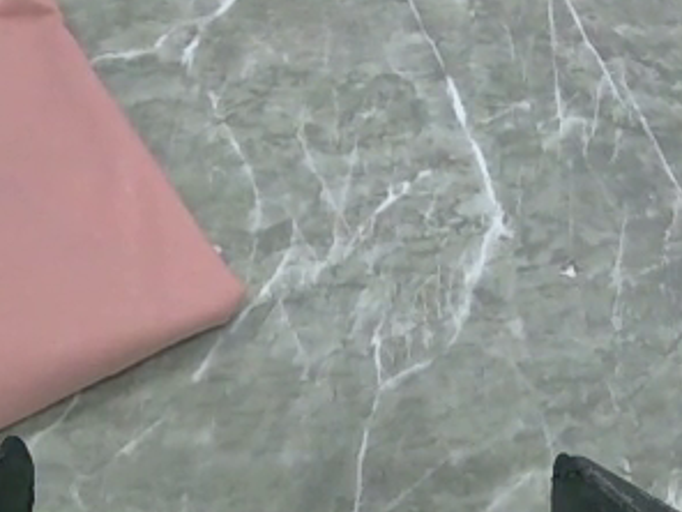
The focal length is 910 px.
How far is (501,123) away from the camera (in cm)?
49.9

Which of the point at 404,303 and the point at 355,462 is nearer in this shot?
the point at 355,462

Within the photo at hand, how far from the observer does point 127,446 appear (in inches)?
14.43

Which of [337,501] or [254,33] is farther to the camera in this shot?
[254,33]

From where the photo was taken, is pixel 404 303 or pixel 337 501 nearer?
pixel 337 501

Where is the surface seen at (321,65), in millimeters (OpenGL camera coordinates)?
(-11, 100, -494)

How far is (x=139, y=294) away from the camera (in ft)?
1.24

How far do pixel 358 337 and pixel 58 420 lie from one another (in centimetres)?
13.7

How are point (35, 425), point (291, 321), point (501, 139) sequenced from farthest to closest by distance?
point (501, 139) > point (291, 321) > point (35, 425)

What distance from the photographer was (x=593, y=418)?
16.43 inches

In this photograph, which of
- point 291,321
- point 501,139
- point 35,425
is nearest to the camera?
point 35,425

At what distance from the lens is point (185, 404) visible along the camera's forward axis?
38.1cm

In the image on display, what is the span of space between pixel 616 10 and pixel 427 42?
0.425ft

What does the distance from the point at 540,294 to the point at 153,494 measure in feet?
0.69

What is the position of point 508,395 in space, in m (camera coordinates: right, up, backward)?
(0.077, -0.065, -0.414)

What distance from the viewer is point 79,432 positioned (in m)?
0.36

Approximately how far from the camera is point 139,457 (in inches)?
14.36

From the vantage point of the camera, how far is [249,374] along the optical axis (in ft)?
1.29

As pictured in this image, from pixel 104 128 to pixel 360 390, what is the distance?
0.17 m

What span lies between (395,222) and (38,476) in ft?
0.68

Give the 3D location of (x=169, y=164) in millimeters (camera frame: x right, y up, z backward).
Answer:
(-83, 43, -443)

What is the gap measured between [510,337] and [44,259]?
8.48 inches

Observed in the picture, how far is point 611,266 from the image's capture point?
46.5 cm
